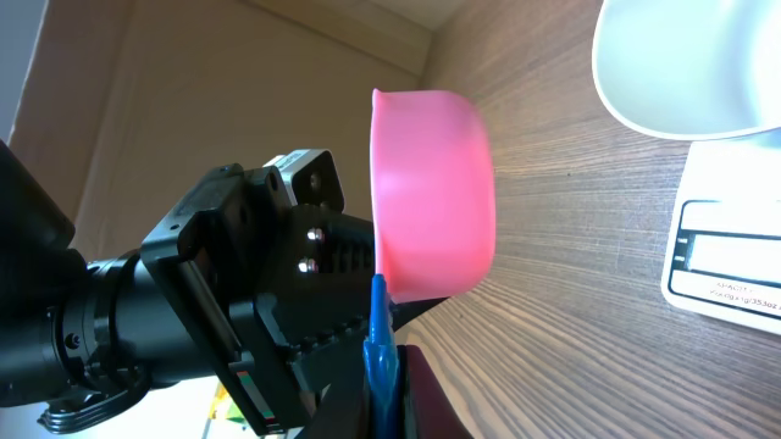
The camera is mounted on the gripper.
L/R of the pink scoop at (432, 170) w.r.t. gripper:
right
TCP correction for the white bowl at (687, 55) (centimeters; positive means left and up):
[-16.4, 6.4]
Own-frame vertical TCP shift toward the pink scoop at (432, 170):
up
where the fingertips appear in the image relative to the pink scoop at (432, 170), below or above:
below
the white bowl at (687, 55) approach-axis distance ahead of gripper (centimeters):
16.1
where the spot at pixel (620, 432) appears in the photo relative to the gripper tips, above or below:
below
